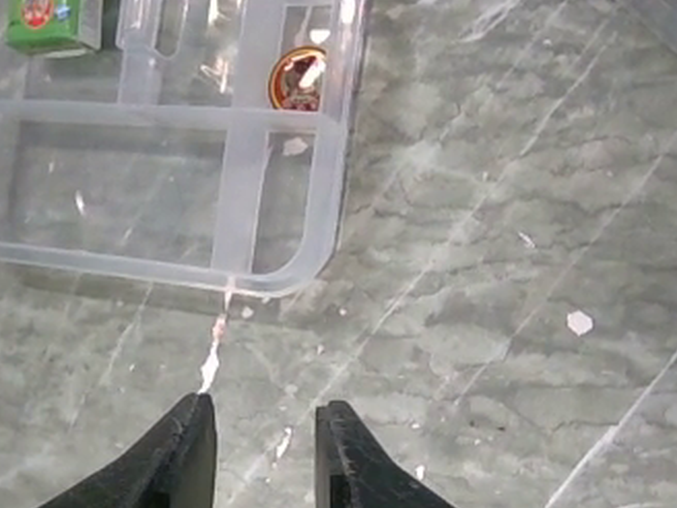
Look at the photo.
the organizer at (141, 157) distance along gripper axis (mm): 160
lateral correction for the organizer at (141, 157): left
